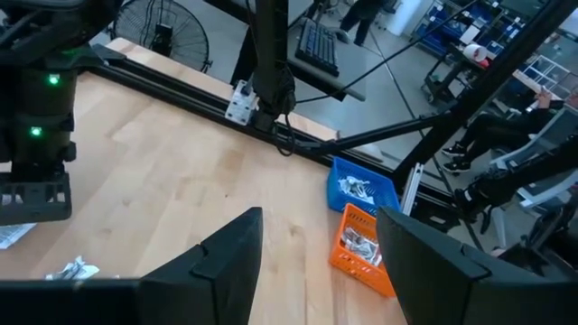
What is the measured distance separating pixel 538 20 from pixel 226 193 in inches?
23.69

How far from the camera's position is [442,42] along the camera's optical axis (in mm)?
5089

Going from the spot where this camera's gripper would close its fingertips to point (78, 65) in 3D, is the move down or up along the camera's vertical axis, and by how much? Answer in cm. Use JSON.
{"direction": "up", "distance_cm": 11.1}

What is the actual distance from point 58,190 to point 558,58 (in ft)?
15.859

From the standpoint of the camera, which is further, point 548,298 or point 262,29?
point 262,29

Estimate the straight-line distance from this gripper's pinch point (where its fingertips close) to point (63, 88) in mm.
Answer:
281

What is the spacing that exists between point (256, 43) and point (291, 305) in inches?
17.27

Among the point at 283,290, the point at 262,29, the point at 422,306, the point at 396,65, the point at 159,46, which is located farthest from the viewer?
the point at 396,65

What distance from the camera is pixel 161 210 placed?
0.428m

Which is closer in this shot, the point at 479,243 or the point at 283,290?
the point at 283,290

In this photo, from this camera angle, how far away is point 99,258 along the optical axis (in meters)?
0.347

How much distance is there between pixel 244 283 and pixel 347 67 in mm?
1073

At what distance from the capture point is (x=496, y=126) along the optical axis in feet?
8.999

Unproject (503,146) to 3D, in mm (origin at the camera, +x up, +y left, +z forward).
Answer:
(179, -2042, 2787)

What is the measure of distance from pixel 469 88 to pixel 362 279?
1.368 feet

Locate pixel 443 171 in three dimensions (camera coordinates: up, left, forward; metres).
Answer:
(-0.071, -1.618, 3.087)

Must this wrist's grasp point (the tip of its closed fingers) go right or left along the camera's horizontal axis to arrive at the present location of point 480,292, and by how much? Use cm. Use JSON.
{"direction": "right", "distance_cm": 2.6}

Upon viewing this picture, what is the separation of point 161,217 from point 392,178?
0.533 m

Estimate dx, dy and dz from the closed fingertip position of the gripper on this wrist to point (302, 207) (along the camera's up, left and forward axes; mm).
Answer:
(-61, -11, 453)

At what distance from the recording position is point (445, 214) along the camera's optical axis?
30.68 inches

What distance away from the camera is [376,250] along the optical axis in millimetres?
523

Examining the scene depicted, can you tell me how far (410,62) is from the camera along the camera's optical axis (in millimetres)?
5239

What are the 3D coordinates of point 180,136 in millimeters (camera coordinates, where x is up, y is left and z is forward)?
(54, 211, 554)

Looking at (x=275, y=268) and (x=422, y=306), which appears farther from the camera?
(x=275, y=268)

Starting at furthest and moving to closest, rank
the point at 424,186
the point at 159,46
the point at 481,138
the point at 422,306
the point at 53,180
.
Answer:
1. the point at 481,138
2. the point at 159,46
3. the point at 424,186
4. the point at 53,180
5. the point at 422,306

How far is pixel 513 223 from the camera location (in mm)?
2643

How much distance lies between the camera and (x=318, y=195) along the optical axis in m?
0.606
